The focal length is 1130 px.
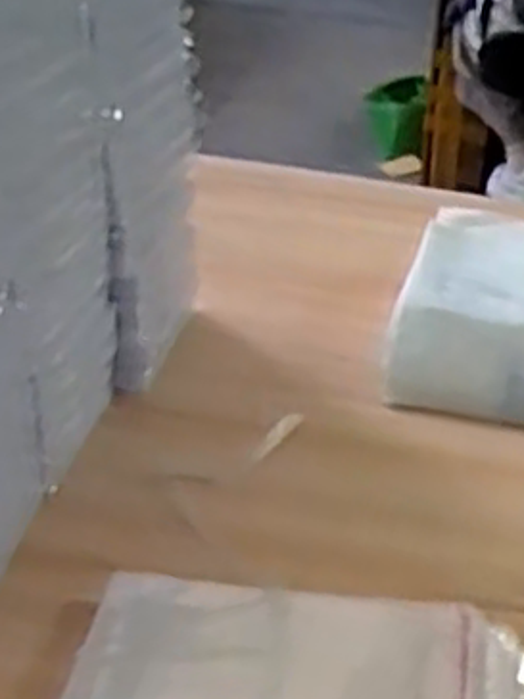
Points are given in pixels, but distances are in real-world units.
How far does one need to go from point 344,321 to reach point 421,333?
0.787ft

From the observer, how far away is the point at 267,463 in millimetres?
886

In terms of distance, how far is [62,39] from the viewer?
0.753m

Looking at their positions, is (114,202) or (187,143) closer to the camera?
(114,202)

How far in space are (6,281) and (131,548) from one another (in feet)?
0.634

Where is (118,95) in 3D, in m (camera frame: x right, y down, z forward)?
(-0.098, -0.174, 0.835)

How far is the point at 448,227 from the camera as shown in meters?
1.102

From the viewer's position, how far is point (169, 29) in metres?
0.903

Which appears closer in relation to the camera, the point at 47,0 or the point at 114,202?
the point at 47,0

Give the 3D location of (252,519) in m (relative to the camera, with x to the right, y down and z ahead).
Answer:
(-0.007, 0.126, 0.834)

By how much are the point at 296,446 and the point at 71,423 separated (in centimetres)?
17.5

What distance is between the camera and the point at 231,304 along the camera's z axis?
1075 mm

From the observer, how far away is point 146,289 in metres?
0.926

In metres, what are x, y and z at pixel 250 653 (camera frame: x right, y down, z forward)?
(-0.007, 0.175, 0.641)

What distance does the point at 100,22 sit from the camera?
80.0 centimetres

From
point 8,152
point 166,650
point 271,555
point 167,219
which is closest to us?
point 166,650

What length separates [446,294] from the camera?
3.226ft

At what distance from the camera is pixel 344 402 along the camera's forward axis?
0.944 m

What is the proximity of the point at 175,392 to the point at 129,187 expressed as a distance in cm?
16.7

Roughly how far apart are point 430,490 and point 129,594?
0.294 meters

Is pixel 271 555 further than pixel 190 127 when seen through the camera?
No

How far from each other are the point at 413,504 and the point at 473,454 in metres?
0.074

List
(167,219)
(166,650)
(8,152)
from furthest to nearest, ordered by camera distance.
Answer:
(167,219), (8,152), (166,650)
